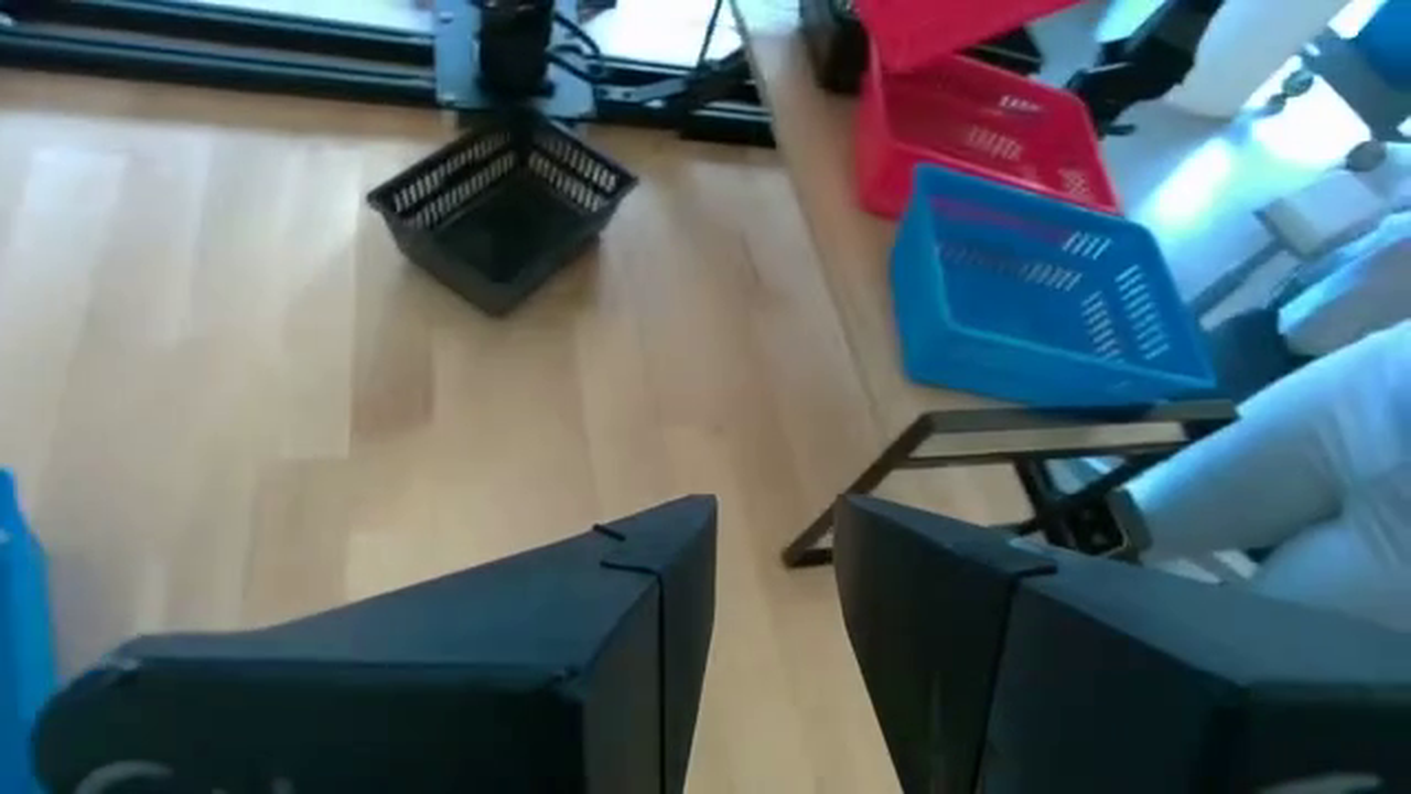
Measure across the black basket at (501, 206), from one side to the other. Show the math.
Physical size ≈ 12.1 cm
Edges: (458, 141), (561, 267)
Apparent size = √((561 − 458)² + (267 − 141)²) = 163 px
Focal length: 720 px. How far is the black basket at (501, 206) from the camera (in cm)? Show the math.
Distance = focal length × physical size / apparent size = 720 × 12.1 / 163 = 53.4 cm
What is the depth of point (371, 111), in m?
0.57
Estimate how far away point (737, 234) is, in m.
0.63
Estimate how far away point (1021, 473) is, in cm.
58.2
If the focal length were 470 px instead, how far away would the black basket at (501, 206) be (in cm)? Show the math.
Distance = focal length × physical size / apparent size = 470 × 12.1 / 163 = 34.9 cm
